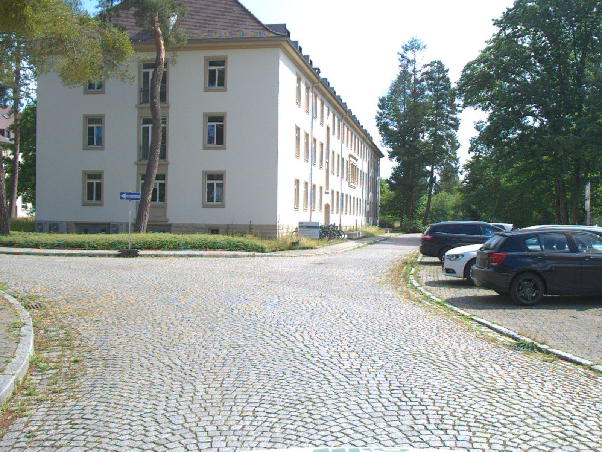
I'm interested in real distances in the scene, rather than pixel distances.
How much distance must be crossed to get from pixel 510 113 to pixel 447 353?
168ft

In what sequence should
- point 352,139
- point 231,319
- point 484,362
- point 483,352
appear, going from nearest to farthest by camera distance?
1. point 484,362
2. point 483,352
3. point 231,319
4. point 352,139

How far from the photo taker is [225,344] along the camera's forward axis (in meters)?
7.51

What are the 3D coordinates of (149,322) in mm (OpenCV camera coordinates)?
(-2272, 1383, 9267)

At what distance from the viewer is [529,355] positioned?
7299mm

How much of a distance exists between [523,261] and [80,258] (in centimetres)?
1708

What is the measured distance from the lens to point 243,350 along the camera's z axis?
23.3 ft

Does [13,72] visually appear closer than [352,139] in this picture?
Yes

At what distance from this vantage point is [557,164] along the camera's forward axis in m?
51.7

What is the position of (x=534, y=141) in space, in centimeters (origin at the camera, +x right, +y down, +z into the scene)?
(2208, -758, 5639)

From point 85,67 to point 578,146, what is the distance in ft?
160

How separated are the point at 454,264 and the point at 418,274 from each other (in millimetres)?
2793

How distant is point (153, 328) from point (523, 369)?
508 cm

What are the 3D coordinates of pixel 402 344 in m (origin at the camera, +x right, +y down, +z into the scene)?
(1.26, 1.40, 7.50)

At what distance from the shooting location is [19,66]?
32.5 ft

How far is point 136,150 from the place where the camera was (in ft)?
132

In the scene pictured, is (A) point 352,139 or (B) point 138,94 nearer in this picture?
(B) point 138,94

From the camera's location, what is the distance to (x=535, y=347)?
321 inches

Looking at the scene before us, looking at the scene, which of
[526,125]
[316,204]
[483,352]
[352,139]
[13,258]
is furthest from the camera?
[352,139]

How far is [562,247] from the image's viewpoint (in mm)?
12056

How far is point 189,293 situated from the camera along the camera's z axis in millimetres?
12661

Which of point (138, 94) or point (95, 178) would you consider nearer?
point (138, 94)

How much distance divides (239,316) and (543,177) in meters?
51.1
